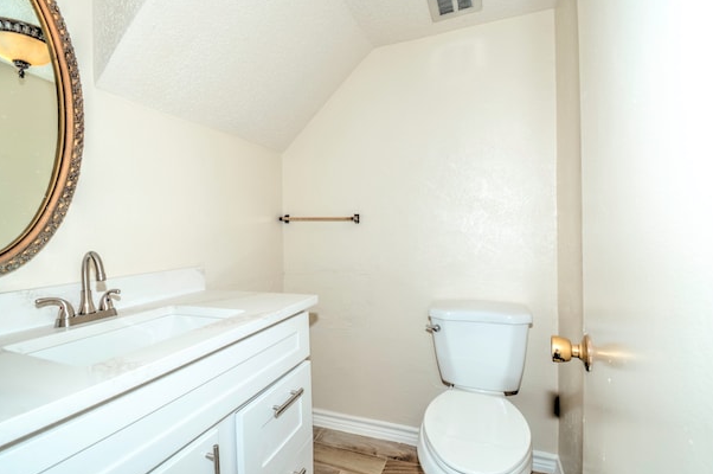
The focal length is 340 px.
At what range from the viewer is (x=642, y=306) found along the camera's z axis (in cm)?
44

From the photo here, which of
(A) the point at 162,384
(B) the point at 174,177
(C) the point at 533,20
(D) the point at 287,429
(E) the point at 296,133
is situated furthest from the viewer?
(E) the point at 296,133

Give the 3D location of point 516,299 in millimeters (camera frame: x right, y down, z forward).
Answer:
(781, 303, 1679)

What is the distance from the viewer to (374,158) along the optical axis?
192 centimetres

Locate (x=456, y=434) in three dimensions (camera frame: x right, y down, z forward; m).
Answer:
(0.36, 0.71, 1.23)

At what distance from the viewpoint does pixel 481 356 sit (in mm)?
1560

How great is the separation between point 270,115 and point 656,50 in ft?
5.31

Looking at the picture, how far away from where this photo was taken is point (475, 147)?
5.73 feet

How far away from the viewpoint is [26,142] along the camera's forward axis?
905 mm

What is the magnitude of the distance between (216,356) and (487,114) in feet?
5.29

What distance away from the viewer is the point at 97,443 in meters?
0.58

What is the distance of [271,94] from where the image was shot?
5.39ft

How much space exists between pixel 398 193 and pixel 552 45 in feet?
3.24

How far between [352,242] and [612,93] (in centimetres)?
150

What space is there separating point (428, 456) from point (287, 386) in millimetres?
554

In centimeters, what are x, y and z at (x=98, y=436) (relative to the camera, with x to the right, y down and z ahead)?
(-44, 34, 58)

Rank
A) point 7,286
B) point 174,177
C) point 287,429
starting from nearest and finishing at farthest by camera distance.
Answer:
point 7,286
point 287,429
point 174,177

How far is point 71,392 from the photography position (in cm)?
53

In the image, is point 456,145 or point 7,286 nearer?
point 7,286

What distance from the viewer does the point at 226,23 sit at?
1.20 meters

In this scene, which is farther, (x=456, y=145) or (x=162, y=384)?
(x=456, y=145)

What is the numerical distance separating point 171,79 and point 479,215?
1456 millimetres

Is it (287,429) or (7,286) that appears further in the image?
(287,429)
